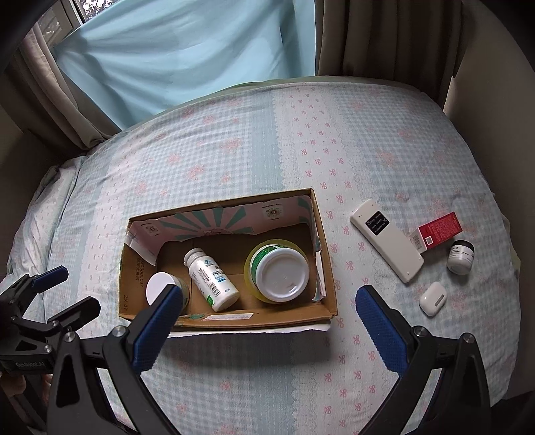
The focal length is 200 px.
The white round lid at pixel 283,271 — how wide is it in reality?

3 inches

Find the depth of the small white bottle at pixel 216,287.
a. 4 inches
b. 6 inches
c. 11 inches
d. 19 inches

c. 11 inches

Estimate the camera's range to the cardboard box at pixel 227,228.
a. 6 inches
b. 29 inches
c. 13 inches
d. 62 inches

c. 13 inches

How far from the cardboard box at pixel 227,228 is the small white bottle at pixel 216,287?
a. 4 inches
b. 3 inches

a. 4 inches

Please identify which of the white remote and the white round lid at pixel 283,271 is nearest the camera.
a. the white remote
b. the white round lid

b. the white round lid

